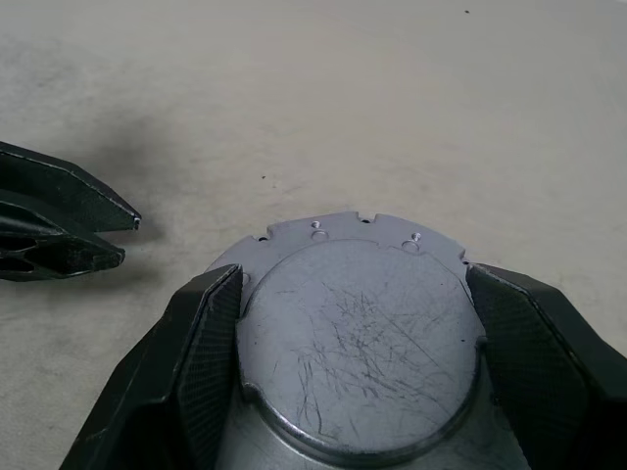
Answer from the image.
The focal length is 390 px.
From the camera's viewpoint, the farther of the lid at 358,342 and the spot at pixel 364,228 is the spot at pixel 364,228.
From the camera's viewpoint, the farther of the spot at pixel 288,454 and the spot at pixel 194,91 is the spot at pixel 194,91.
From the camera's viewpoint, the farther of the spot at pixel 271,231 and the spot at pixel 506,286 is the spot at pixel 271,231.
